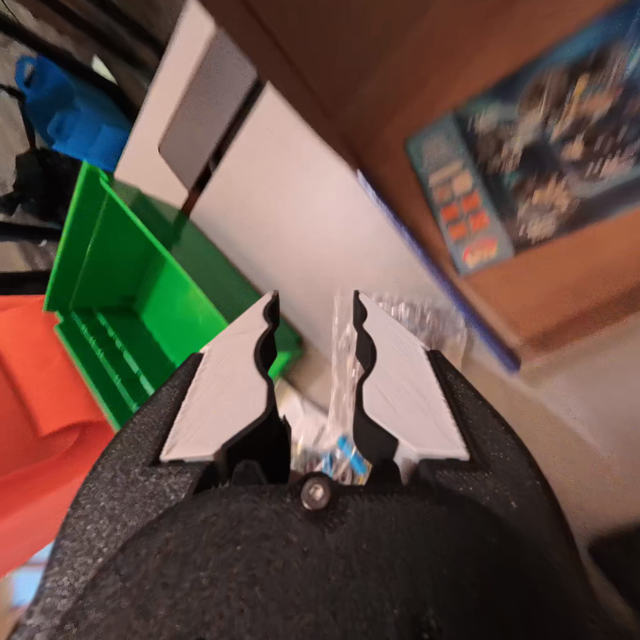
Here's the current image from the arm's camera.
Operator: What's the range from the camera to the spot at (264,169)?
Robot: ~30.3 cm.
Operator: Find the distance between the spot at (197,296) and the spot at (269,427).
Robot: ~33.7 cm.
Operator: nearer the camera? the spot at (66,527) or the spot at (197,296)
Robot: The spot at (66,527).
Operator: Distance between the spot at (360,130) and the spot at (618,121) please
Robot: ~17.3 cm.
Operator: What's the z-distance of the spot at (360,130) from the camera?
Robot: ~23.1 cm.
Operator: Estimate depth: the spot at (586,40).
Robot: ~17.8 cm.
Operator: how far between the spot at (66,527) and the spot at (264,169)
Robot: ~32.8 cm.
